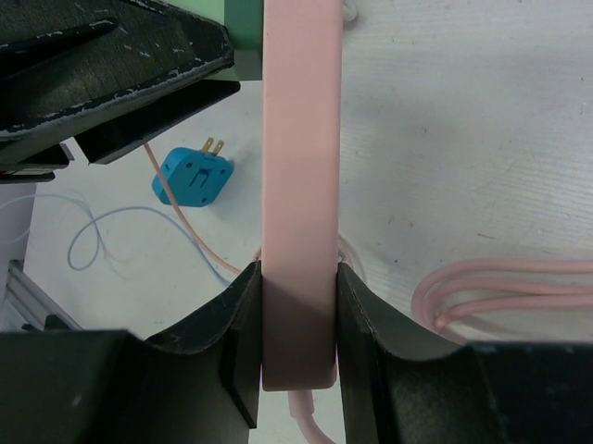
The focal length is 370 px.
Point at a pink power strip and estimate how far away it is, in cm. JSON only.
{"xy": [298, 185], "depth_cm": 12.3}
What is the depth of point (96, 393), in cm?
3.6
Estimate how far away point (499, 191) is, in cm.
22.4
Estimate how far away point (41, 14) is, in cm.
10.5
